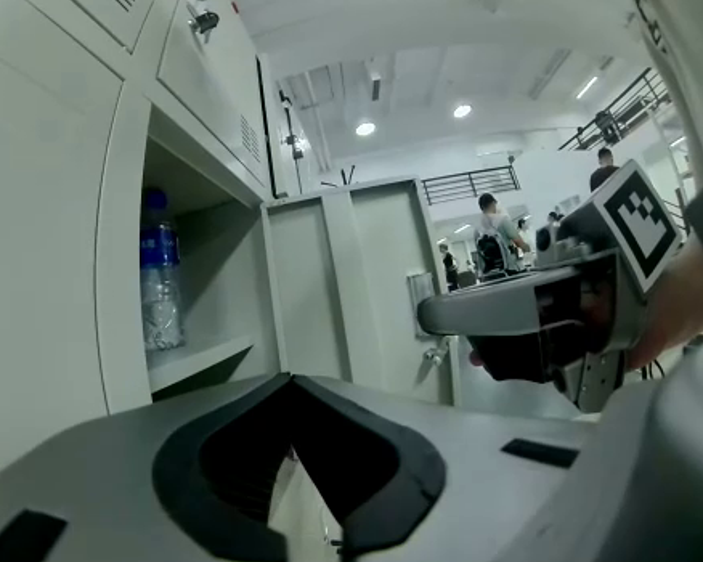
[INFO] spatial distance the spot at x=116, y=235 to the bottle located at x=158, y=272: 20.7 cm
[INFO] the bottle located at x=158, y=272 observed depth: 25.4 cm
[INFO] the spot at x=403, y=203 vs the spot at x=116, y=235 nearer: the spot at x=116, y=235
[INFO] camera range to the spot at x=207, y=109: 19.5 cm
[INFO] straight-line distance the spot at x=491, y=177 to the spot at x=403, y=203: 648.6 cm
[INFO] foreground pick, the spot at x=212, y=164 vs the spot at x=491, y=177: the spot at x=212, y=164
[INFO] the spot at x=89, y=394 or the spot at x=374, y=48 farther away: the spot at x=374, y=48
